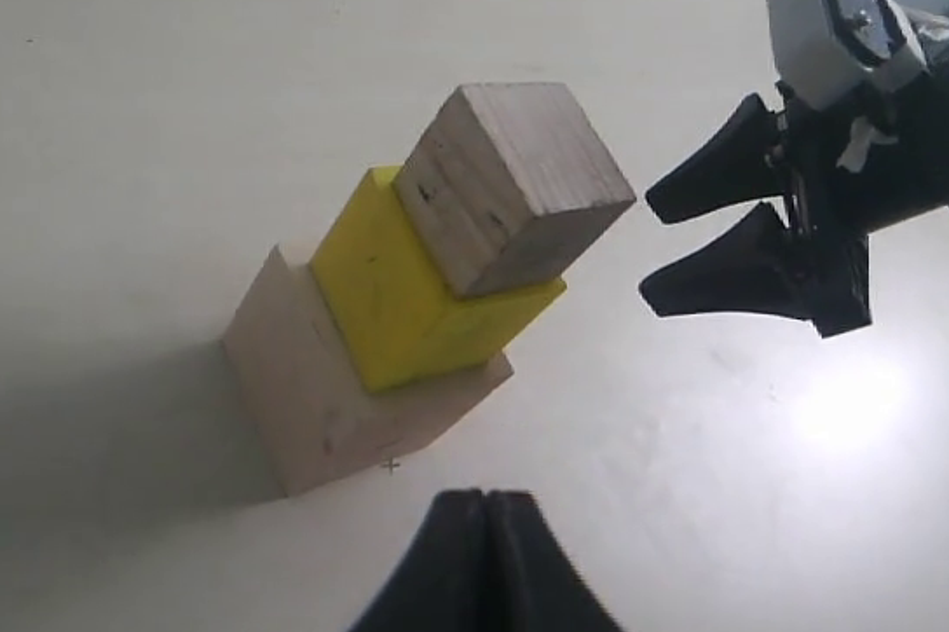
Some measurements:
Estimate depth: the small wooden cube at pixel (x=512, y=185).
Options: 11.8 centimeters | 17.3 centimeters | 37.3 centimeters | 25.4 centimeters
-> 25.4 centimeters
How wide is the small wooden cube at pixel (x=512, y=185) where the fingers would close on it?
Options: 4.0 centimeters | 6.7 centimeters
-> 6.7 centimeters
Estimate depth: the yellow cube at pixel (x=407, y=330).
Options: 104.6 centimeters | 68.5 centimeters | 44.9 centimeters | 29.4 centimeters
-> 29.4 centimeters
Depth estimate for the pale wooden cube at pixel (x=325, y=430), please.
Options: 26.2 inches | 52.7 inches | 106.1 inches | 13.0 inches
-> 13.0 inches
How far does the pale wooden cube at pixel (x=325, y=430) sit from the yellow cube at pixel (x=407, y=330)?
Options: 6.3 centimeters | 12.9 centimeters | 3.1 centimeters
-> 6.3 centimeters
